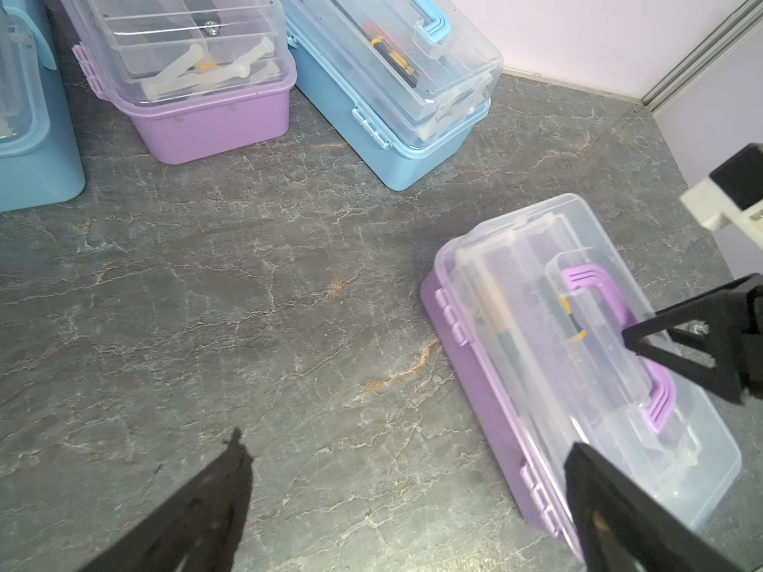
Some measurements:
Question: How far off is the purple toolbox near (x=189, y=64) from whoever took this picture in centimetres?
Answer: Roughly 25.6 centimetres.

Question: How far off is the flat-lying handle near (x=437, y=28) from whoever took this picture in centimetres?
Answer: Roughly 35.0 centimetres.

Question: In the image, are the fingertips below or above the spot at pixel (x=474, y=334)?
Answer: Below.

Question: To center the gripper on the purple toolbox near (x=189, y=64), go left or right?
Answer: Left.

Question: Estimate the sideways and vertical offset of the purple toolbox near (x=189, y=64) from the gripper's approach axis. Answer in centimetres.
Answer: 16.8 centimetres to the left; 11.8 centimetres up.

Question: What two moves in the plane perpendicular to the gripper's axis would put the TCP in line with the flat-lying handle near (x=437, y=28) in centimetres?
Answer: 4.1 centimetres to the right; 16.1 centimetres up.

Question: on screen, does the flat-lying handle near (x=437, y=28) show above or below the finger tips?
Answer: Above.

